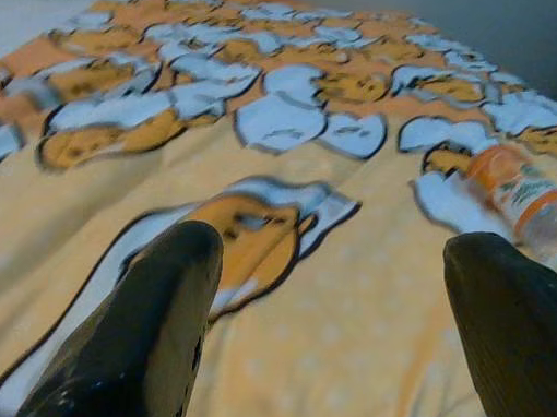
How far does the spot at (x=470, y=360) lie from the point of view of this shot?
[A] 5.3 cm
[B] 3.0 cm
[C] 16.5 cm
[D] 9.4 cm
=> D
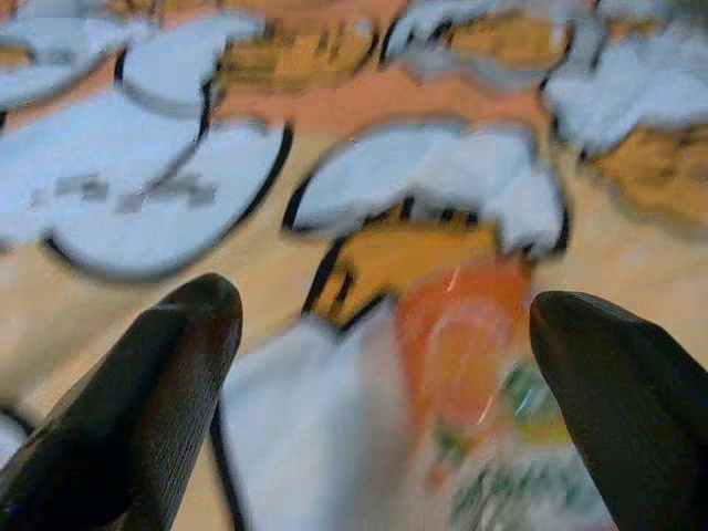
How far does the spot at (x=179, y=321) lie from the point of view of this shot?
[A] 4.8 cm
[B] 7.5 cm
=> B
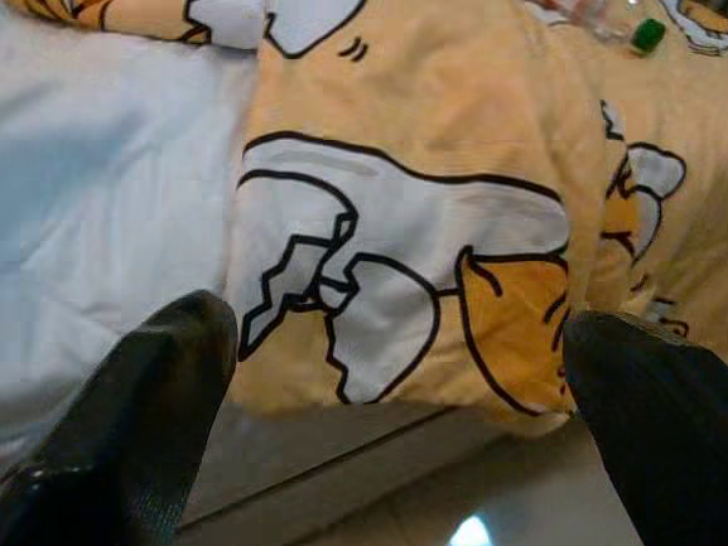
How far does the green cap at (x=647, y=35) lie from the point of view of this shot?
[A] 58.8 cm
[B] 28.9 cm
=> A
